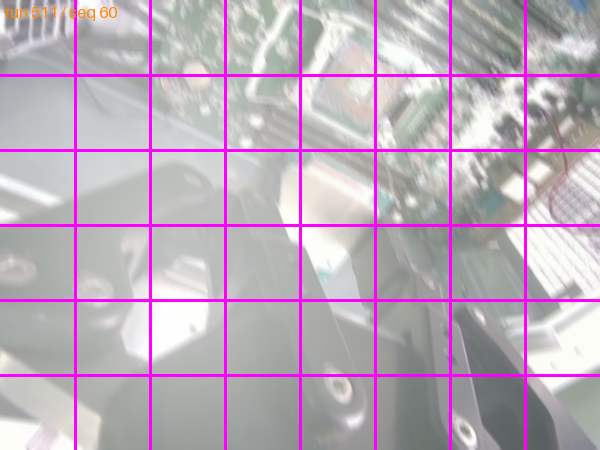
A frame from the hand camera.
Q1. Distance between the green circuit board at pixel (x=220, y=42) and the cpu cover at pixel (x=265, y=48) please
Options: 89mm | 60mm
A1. 60mm

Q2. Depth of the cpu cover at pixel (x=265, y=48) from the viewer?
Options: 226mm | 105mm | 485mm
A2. 226mm

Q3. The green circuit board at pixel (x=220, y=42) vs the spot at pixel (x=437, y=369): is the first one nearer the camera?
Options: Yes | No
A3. No

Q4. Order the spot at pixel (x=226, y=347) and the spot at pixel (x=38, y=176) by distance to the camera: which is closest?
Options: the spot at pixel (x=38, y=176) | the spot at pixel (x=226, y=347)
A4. the spot at pixel (x=226, y=347)

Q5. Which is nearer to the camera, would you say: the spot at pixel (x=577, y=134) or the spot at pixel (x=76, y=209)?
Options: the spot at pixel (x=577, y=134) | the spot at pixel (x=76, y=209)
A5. the spot at pixel (x=76, y=209)

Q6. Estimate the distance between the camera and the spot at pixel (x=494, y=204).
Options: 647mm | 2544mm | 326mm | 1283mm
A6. 326mm

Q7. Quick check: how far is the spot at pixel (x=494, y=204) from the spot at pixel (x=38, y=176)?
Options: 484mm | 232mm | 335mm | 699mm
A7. 335mm

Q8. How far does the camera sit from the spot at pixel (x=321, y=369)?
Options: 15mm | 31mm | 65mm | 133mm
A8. 65mm

